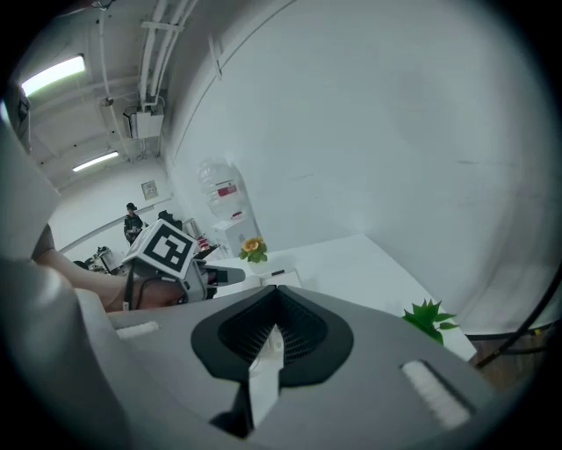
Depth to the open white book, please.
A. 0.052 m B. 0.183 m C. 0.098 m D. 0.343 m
D. 0.343 m

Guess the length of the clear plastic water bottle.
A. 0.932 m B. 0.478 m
B. 0.478 m

